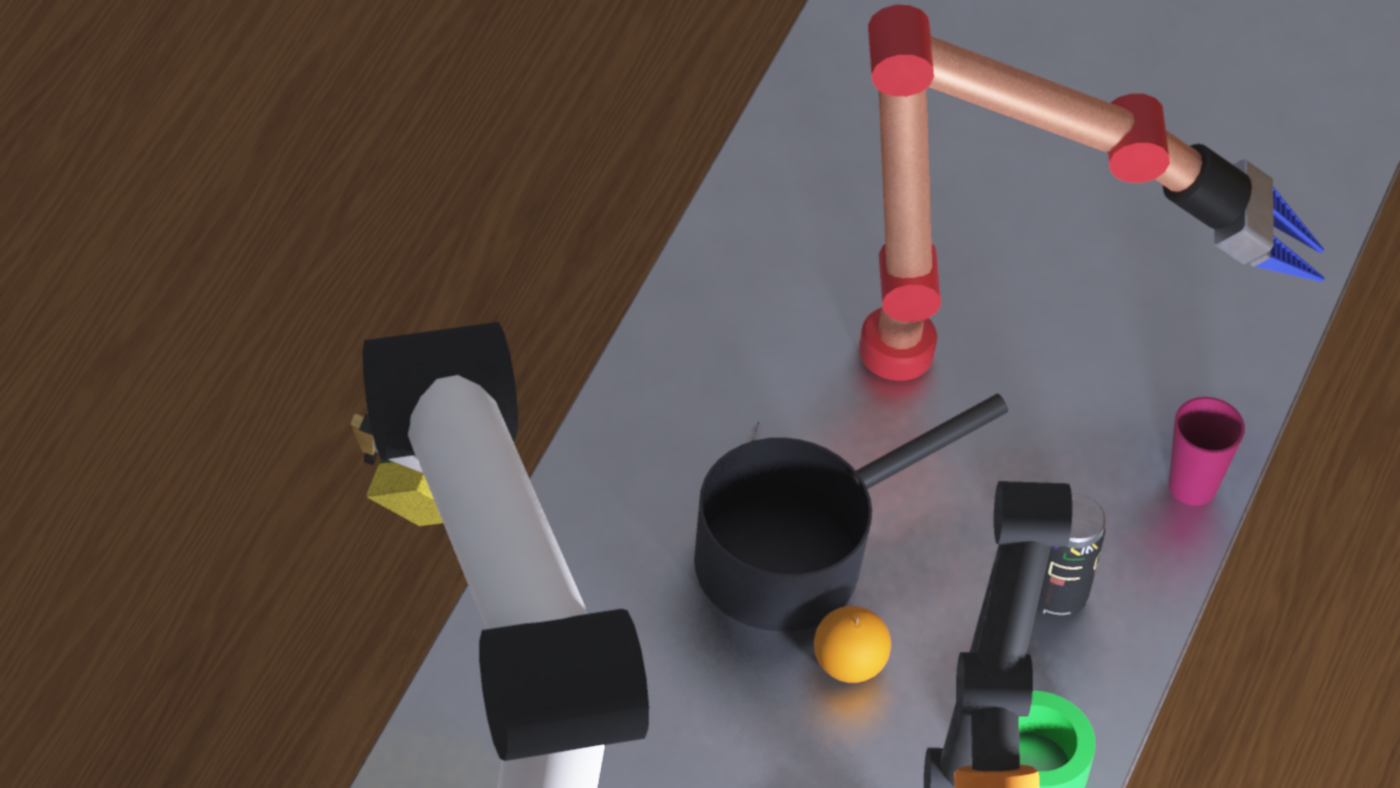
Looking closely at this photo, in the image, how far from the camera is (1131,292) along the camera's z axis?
4650 mm

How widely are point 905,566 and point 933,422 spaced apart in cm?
18.7

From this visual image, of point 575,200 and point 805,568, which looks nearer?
point 805,568

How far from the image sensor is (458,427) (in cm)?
366.5

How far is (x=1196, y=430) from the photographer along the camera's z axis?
446.9 centimetres

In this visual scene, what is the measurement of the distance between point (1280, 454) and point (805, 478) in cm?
138.5

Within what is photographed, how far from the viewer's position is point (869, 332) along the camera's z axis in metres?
4.542

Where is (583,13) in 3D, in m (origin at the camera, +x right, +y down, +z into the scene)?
(-0.158, -0.517, 6.018)

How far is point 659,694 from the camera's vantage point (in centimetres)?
428.5

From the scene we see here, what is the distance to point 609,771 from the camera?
4.225m

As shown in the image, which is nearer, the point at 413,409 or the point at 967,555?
the point at 413,409

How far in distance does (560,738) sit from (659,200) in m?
2.437

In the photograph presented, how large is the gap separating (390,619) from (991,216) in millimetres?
1064

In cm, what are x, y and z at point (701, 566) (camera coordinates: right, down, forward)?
(0.1, 16.9, 434.6)

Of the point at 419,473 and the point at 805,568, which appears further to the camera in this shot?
the point at 805,568

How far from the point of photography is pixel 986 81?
423.0 cm

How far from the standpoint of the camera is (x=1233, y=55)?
4874 millimetres
